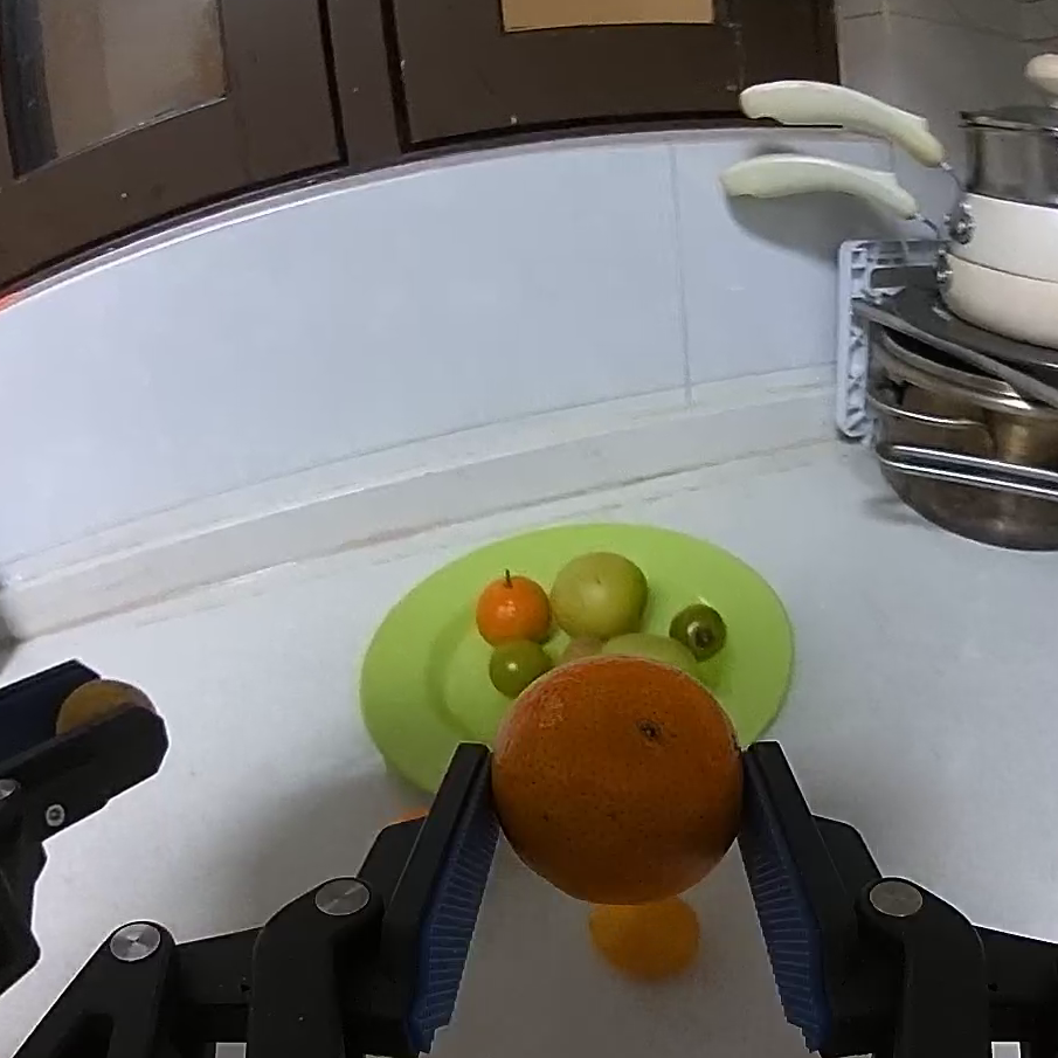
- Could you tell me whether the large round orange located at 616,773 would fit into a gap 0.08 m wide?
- yes
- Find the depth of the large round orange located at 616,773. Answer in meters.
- 0.098 m
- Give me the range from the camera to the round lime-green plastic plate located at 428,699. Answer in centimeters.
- 34.7 cm
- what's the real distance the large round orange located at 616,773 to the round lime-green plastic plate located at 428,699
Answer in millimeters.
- 270 mm
